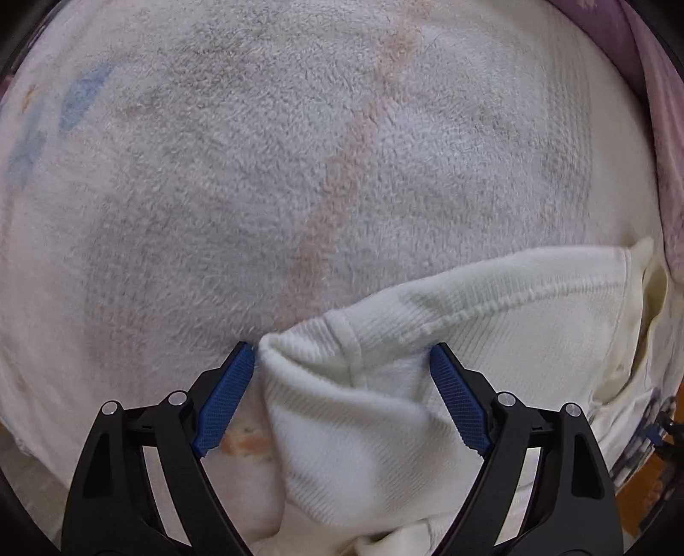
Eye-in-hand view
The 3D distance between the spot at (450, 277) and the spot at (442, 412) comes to 7.3 centimeters.
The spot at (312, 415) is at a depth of 11.7 centimeters.
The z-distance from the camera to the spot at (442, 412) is 12.0 centimeters.
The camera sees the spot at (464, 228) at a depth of 12.0 centimeters.
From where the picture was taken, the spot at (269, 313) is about 12.0 centimeters away.
